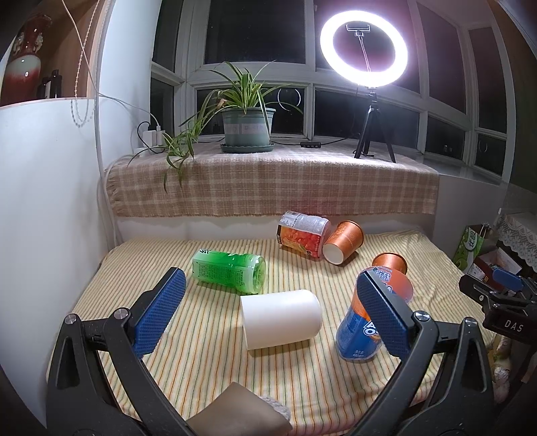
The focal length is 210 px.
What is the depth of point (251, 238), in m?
0.510
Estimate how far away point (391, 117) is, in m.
1.132
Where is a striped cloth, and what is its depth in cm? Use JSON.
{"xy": [188, 379], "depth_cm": 18.1}
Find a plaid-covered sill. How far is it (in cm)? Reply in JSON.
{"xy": [269, 181], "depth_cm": 45.1}
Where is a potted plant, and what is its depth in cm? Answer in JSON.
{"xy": [247, 126], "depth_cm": 48.9}
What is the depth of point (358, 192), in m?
0.471
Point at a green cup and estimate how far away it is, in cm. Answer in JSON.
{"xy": [229, 270], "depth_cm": 31.7}
